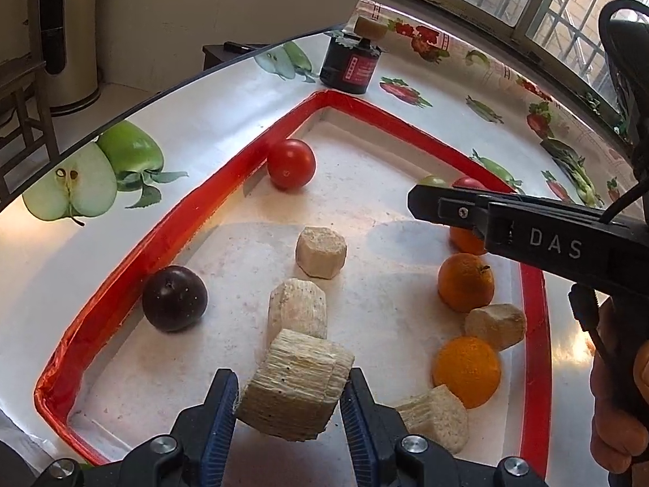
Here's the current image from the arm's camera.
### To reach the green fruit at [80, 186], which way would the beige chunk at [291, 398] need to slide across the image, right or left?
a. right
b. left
b

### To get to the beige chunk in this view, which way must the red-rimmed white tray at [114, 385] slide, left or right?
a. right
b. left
a

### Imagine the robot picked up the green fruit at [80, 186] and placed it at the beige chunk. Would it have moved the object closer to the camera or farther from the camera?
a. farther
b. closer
b

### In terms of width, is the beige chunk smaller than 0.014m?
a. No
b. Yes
a

